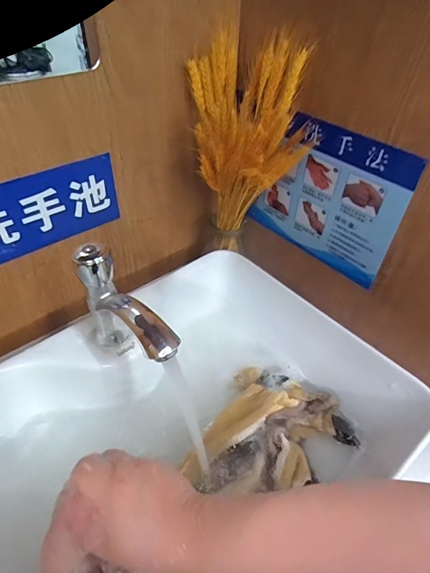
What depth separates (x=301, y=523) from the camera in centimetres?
25.6

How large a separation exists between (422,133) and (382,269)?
0.574ft

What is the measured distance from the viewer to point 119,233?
55.6 cm

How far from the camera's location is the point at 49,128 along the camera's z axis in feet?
1.343

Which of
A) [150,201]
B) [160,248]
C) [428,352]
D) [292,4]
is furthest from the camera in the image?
[160,248]

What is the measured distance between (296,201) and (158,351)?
0.342 metres

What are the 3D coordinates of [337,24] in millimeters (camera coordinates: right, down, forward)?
(133, -284, 398)

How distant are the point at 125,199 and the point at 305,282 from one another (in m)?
0.314

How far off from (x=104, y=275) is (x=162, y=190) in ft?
0.793

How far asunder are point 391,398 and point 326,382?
8.3 cm

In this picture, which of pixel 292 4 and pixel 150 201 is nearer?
pixel 292 4

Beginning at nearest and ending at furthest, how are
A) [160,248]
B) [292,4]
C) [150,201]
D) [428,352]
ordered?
[292,4] < [428,352] < [150,201] < [160,248]

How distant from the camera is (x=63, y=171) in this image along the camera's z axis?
44.6 centimetres

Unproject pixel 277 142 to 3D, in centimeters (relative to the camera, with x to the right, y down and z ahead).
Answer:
(7.8, -18.1, 46.1)

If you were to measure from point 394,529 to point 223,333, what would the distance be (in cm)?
34.9

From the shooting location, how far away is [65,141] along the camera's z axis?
42.7 cm

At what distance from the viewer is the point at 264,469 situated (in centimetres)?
42.3

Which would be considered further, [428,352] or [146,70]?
[428,352]

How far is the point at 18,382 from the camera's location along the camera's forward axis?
0.441m

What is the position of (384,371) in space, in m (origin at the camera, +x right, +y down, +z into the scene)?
(0.210, 0.105, 0.452)

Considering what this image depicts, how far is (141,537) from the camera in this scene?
0.274 meters

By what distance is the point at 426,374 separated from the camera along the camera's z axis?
51.4 centimetres
